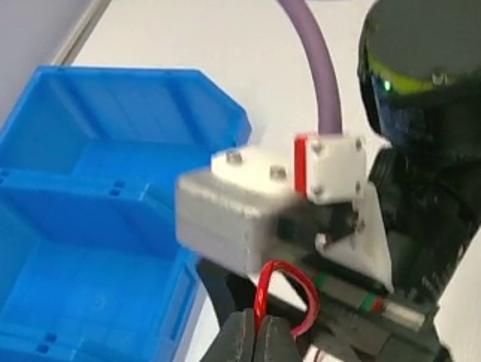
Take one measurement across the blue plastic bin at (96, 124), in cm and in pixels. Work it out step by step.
Real size ~ 24.9 cm
Opposite edges: (15, 108), (244, 142)
Size in the image = sqrt((244 - 15)**2 + (142 - 108)**2) = 232 px
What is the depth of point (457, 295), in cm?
54.1
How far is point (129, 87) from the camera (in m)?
0.633
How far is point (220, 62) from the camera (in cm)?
76.2
